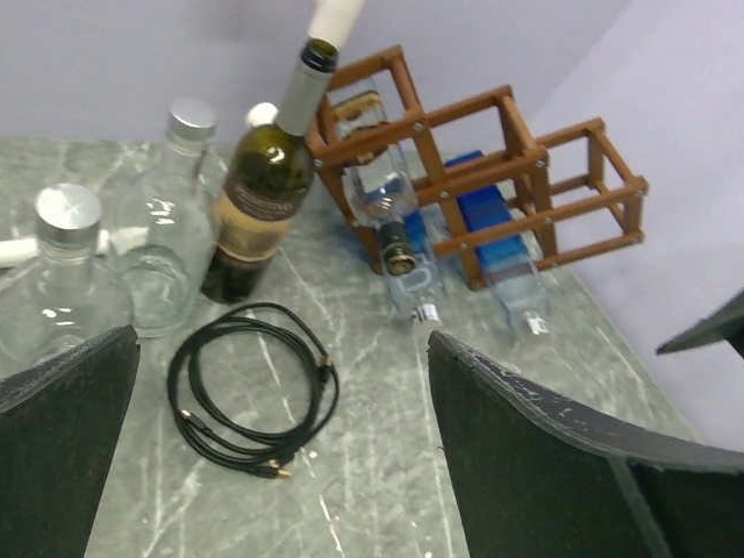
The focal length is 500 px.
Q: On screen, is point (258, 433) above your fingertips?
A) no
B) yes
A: A)
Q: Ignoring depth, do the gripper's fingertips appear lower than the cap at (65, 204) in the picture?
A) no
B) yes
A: B)
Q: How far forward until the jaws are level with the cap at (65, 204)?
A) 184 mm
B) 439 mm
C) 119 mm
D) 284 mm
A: C)
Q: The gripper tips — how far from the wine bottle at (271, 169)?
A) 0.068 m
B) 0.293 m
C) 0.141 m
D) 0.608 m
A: B)
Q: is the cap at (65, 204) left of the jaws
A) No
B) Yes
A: B)
